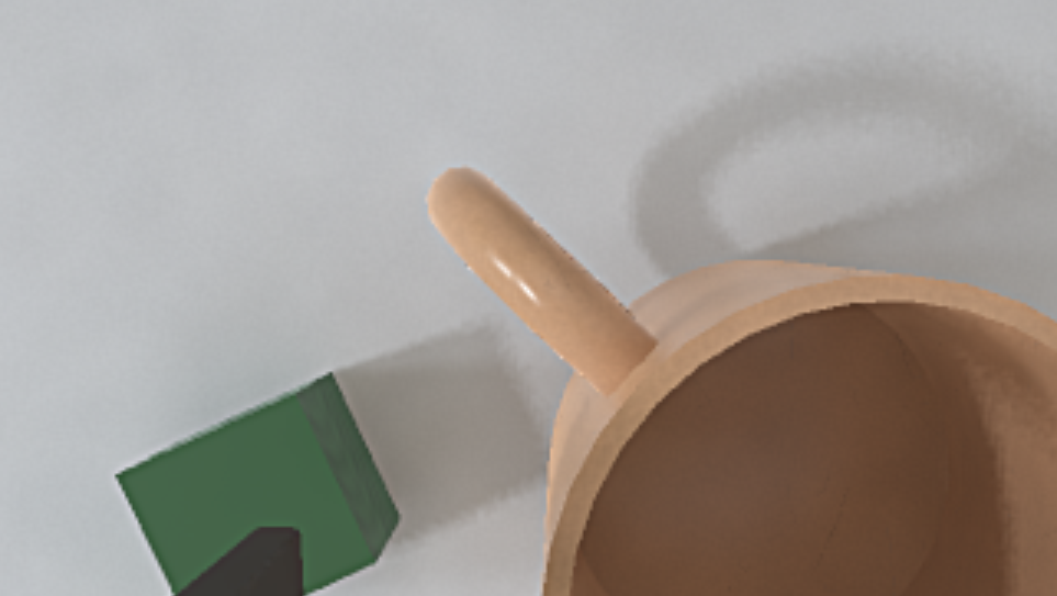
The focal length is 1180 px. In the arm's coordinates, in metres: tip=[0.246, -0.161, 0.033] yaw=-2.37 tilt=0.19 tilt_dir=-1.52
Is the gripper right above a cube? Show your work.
Cube: at (268, 482)
Going straight down, the gripper lands at: (687, 447)
Gap right in the image ≈ -0.071 m
Gap up in the image ≈ 0.000 m
Image right, in the arm's axes = (cos(yaw), sin(yaw)) = (cos(-2.37), sin(-2.37)) = (-0.717, -0.697)
Image up, in the arm's axes = (-sin(yaw), cos(yaw)) = (0.697, -0.717)
Move = gap right × image right + gap up × image up = -0.071 × (-0.717, -0.697) + 0.000 × (0.697, -0.717) = (0.051, 0.049) m
Target = tip + move = (0.246, -0.161) + (0.051, 0.049) = (0.297, -0.112) m
Distance to move = √(0.051² + 0.049²) = 0.071 m
Lined up (within 0.02 m)? 0.071 ≥ 0.02, so no
